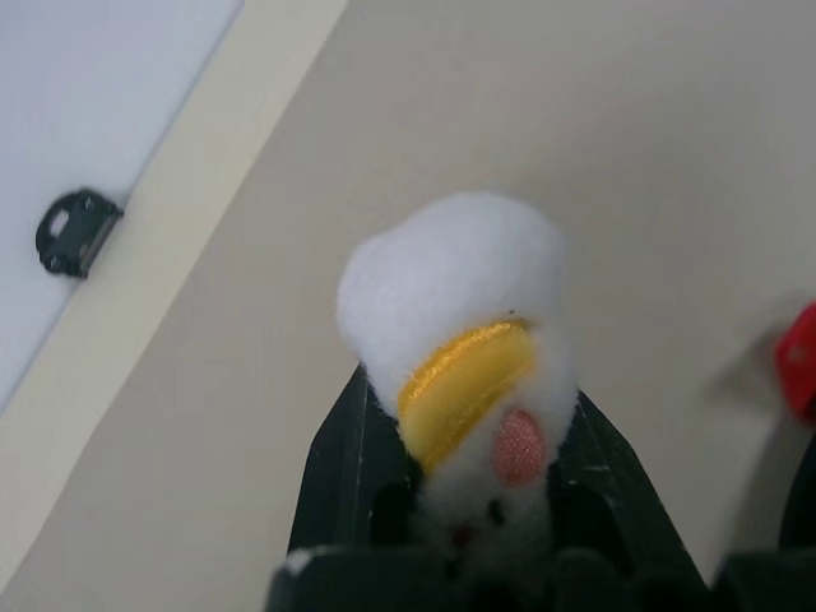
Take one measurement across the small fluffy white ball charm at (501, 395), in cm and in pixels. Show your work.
Physical span ~ 2.7 cm
Edge pixels: (383, 406), (577, 389)
Span in pixels = sqrt((577 - 383)**2 + (406 - 389)**2) = 195 px
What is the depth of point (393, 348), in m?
0.07
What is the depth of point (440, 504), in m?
0.06
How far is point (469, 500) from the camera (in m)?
0.06
